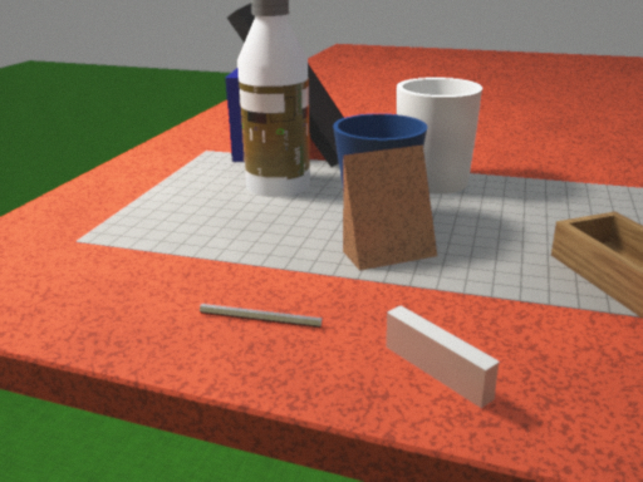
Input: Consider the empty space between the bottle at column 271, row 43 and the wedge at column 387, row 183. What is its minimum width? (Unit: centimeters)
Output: 11.8
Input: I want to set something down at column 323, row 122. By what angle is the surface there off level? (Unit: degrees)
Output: 57
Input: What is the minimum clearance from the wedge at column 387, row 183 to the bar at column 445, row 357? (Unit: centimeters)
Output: 8.4
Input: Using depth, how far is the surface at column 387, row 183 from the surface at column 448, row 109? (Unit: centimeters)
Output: 12.1
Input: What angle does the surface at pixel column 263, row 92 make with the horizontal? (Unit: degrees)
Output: 90
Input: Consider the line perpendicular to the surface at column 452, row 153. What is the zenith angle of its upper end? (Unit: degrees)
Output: 86
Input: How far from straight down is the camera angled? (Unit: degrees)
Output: 64
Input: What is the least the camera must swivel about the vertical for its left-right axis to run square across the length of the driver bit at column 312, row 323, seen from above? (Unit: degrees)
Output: 76
